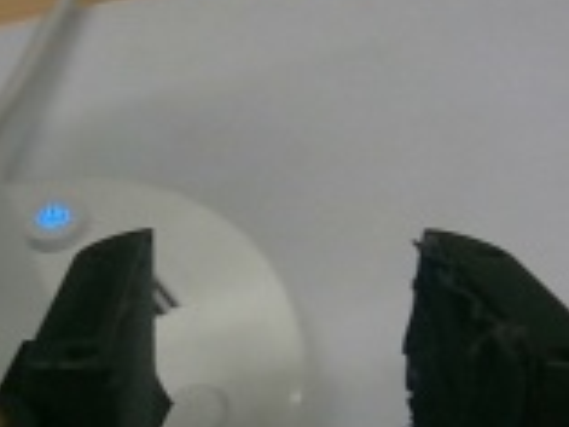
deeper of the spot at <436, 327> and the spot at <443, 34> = spot at <443, 34>
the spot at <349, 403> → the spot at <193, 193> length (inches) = 3.3
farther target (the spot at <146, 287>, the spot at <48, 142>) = spot at <48, 142>
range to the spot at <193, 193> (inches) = 9.2
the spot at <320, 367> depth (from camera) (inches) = 7.5
